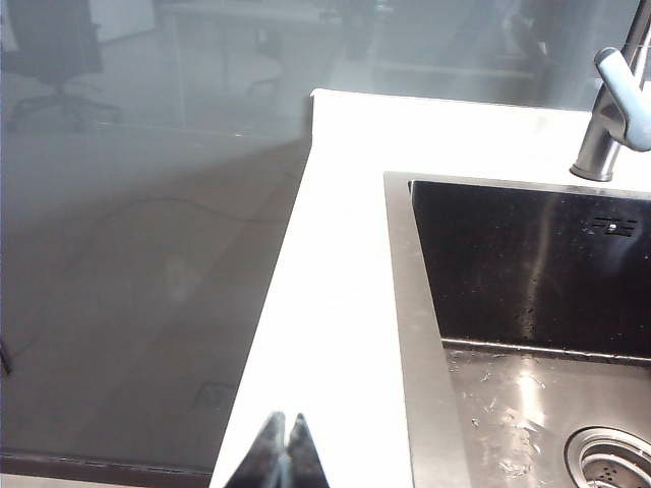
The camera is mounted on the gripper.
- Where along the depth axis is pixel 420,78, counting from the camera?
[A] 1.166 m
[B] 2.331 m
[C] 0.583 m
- C
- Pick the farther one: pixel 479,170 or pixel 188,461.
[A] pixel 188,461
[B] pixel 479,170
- A
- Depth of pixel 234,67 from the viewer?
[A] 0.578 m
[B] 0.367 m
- A
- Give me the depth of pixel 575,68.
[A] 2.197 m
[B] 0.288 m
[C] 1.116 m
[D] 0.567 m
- D
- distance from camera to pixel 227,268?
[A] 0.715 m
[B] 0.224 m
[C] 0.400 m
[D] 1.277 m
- A
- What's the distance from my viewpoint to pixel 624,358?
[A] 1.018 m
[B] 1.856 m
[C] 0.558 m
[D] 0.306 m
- C
